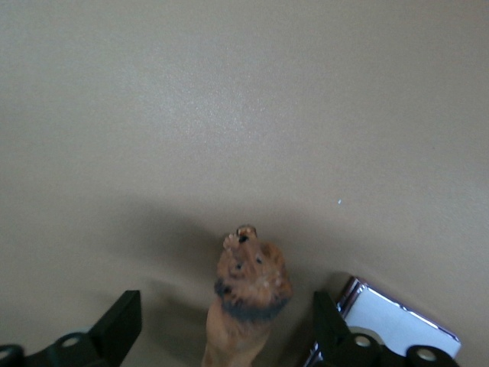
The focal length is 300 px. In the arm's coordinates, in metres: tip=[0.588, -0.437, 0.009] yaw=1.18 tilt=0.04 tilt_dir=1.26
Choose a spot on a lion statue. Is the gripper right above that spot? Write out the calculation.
Lion statue: at (249, 293)
Where the gripper would land: (228, 298)
Gap right in the picture ≈ 0.010 m
Gap up in the picture ≈ 0.023 m
Picture right, in the arm's axes = (cos(yaw), sin(yaw)) = (cos(1.18), sin(1.18)) = (0.381, 0.925)
Picture up, in the arm's axes = (-sin(yaw), cos(yaw)) = (-0.925, 0.381)
Move = gap right * picture right + gap up * picture up = 0.010 * (0.381, 0.925) + 0.023 * (-0.925, 0.381) = (-0.017, 0.018) m
Goal = tip + move = (0.588, -0.437) + (-0.017, 0.018) = (0.571, -0.419) m
Length of the move = sqrt((-0.017)^2 + 0.018^2) = 0.025 m
Lined up (within 0.02 m)? 0.025 >= 0.02, so no
